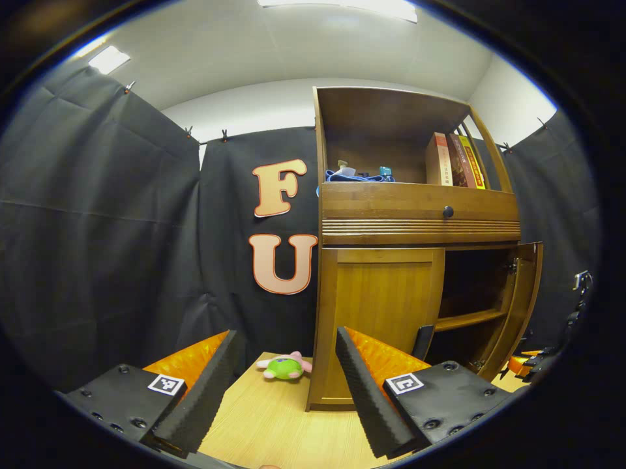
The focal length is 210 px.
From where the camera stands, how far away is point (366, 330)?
398 millimetres

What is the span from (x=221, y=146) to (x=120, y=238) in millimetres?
903

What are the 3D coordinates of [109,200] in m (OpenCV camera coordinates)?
(-0.685, -0.137, 0.446)

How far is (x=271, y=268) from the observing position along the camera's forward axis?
929 millimetres

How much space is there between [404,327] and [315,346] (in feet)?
0.670

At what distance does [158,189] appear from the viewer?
71.2cm

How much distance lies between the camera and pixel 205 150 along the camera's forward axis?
1.109 meters

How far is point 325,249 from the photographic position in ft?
1.385

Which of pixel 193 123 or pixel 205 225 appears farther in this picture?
pixel 193 123

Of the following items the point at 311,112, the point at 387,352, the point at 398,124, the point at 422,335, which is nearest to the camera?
the point at 387,352

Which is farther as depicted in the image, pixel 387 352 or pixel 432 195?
pixel 432 195

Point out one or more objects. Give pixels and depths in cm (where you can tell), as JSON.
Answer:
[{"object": "table", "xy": [261, 429]}, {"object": "wooden shoe cabinet", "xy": [416, 222], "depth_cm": 40.3}, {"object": "shelf", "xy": [469, 318]}]

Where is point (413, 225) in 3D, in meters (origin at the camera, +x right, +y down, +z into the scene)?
(0.211, -0.023, 0.403)

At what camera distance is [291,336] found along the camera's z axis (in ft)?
2.947

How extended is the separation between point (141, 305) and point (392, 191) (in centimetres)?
90.2

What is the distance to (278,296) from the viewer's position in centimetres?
92.2

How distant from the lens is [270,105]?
4.016ft

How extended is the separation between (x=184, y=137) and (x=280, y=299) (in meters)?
1.163
